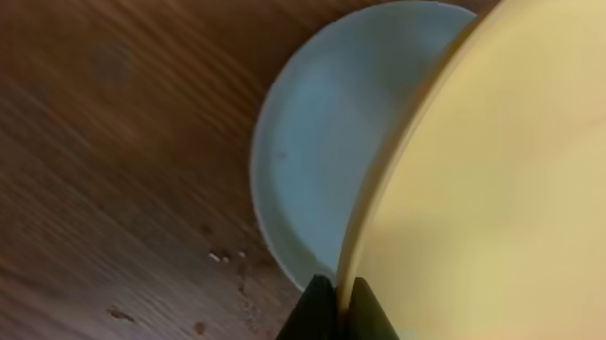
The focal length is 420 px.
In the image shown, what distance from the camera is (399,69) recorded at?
0.230m

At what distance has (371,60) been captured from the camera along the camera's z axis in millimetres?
228

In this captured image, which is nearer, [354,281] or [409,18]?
[354,281]

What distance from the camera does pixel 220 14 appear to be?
9.23 inches

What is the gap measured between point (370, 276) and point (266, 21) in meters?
0.182

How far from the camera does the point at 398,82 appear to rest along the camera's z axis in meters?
0.230

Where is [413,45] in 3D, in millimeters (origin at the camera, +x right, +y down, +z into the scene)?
(63, -71, 229)

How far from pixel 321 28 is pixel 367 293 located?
189mm

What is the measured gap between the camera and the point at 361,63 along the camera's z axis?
0.227m

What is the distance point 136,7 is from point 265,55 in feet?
0.243

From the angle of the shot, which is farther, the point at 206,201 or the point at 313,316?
the point at 206,201

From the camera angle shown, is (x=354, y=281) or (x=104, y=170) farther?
(x=104, y=170)

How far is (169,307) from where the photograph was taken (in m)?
0.242

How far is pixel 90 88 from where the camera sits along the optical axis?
0.232 m

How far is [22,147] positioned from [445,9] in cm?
24.3

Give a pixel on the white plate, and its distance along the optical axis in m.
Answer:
(310,138), 0.228 m

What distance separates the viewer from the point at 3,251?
23.4 cm

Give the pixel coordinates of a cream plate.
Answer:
(541,175)

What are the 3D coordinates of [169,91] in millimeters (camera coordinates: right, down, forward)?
(-73, -44, 235)
